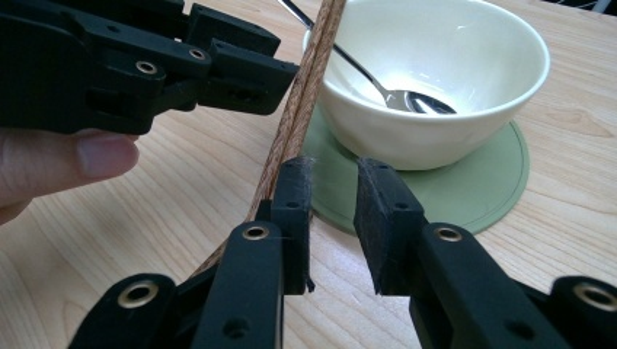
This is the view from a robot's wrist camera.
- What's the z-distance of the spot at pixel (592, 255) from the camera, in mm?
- Depth: 160 mm.
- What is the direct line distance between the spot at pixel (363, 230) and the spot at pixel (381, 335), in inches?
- 2.9 in
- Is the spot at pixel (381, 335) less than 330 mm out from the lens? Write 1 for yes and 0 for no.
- 1
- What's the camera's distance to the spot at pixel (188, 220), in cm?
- About 18.8 cm from the camera.
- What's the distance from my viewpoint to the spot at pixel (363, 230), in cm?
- About 9.7 cm.
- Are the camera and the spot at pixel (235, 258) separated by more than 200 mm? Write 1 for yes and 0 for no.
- 0
